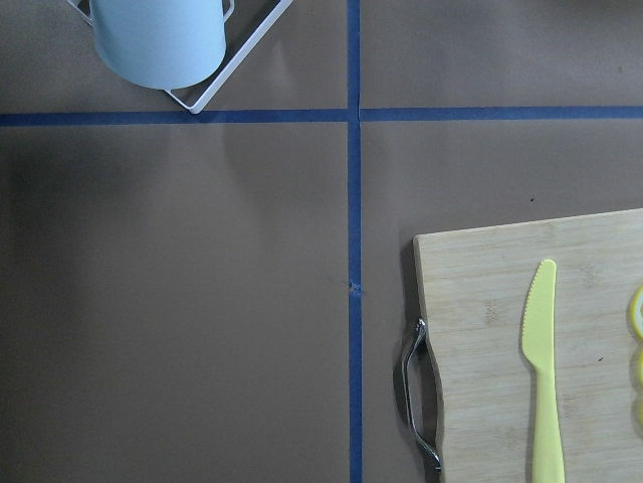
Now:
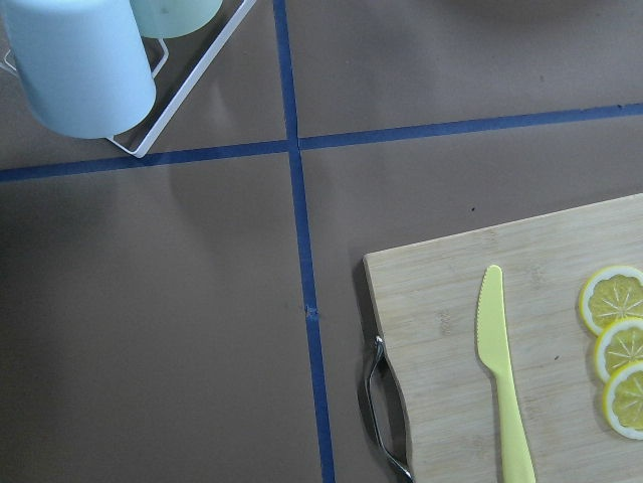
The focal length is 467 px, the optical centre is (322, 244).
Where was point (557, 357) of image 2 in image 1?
[601, 359]
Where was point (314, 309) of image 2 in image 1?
[358, 285]
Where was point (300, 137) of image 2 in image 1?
[362, 107]
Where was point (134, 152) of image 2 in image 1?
[190, 107]
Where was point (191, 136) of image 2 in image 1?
[249, 96]
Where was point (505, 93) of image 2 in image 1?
[580, 81]
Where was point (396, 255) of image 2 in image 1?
[449, 239]
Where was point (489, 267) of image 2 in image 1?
[544, 261]
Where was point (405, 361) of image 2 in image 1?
[446, 347]
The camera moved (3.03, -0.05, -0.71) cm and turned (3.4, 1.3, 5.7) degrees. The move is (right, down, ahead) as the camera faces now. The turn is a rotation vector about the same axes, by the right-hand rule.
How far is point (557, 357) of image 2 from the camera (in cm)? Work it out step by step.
In image 1: (601, 359)
Lens distortion: small
With the camera's turn undone = (601, 359) rotated by (-3.4, -1.3, -5.7) degrees = (602, 359)
Shift in x = 602 - 557 = 45 px
Pixels from centre = 602 - 322 = 280 px
Depth = (focal length * move right - pixels from centre * move ahead) / shift = (467 * 3.03 - 280 * (-0.71)) / 45 = (1415.01 - (-198.8)) / 45 = 1613.81 / 45 = 35.9 cm
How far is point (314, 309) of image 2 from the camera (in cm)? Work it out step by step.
In image 1: (358, 285)
Lens distortion: small
With the camera's turn undone = (358, 285) rotated by (-3.4, -1.3, -5.7) degrees = (353, 310)
Shift in x = 353 - 314 = 39 px
Pixels from centre = 353 - 322 = 31 px
Depth = (focal length * move right - pixels from centre * move ahead) / shift = (467 * 3.03 - 31 * (-0.71)) / 39 = (1415.01 - (-22.01)) / 39 = 1437.02 / 39 = 36.8 cm
